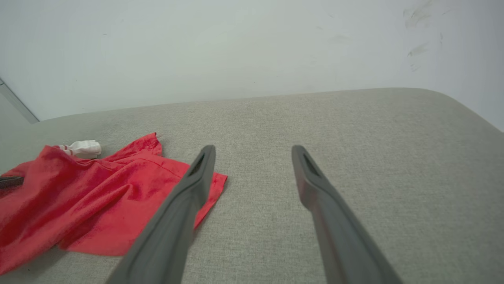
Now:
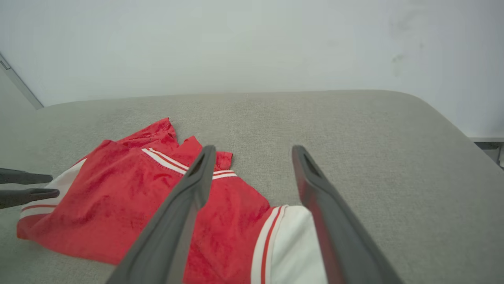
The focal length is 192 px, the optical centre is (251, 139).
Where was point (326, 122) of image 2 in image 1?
[341, 130]
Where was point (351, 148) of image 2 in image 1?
[376, 163]
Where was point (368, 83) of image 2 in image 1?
[382, 81]
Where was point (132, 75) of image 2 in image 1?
[125, 85]
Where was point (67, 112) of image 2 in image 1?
[53, 128]
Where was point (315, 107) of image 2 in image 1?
[326, 112]
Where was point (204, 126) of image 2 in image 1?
[196, 141]
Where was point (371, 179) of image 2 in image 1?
[407, 205]
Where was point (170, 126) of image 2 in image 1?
[157, 143]
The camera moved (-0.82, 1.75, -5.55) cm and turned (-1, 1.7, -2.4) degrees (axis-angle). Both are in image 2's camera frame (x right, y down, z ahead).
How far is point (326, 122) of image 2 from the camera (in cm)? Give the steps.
Same point in image 1: (341, 130)
Lens distortion: small
Corrected for the turn = (341, 130) rotated by (1, -1.7, 2.4) degrees = (335, 130)
Shift in x = 335 - 326 = 9 px, too small to triangulate
Estimated depth ~ 34.4 cm
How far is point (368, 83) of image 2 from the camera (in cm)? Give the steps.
Same point in image 1: (382, 81)
Lens distortion: small
Corrected for the turn = (382, 81) rotated by (1, -1.7, 2.4) degrees = (377, 84)
Shift in x = 377 - 368 = 9 px, too small to triangulate
Estimated depth ~ 60.0 cm
